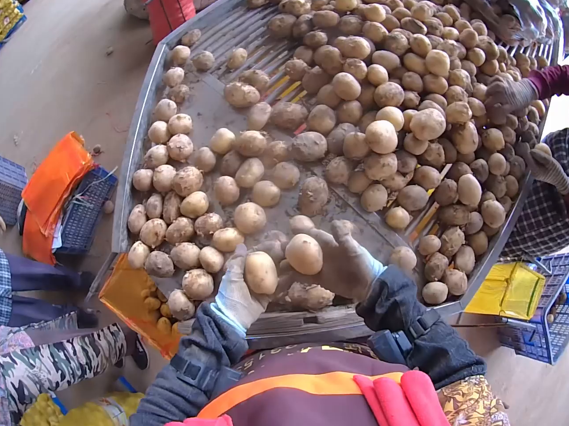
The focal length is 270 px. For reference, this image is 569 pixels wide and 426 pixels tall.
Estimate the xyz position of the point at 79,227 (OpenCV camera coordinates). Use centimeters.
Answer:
(-111.4, 6.9, 115.6)

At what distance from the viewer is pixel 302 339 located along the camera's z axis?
452 millimetres

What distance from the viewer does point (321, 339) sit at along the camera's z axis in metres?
0.452

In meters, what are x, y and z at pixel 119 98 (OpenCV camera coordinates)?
(-1.060, -0.742, 1.397)

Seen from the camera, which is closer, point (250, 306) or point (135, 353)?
point (250, 306)

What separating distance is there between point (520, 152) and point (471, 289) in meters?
0.452

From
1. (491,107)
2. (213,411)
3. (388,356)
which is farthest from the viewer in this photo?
(491,107)

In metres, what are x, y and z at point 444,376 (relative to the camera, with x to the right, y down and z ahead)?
(0.208, 0.212, 0.260)

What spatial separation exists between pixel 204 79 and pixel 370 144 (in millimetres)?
433

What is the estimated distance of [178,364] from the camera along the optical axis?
31.0 cm

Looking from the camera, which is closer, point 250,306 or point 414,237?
point 250,306

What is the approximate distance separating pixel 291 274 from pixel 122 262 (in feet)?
1.518

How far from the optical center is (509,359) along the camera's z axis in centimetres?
110.8

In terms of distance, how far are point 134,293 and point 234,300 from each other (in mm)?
622

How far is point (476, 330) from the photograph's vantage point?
3.853 ft

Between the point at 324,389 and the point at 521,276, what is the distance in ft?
4.601

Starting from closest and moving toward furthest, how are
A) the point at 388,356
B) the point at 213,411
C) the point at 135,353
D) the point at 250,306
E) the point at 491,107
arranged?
the point at 213,411 → the point at 388,356 → the point at 250,306 → the point at 491,107 → the point at 135,353

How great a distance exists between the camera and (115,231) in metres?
0.507

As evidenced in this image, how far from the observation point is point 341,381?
0.226 meters

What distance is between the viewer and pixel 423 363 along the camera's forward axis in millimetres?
291

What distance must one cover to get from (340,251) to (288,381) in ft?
0.656

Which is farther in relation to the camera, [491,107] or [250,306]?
[491,107]

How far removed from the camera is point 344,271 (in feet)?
1.259
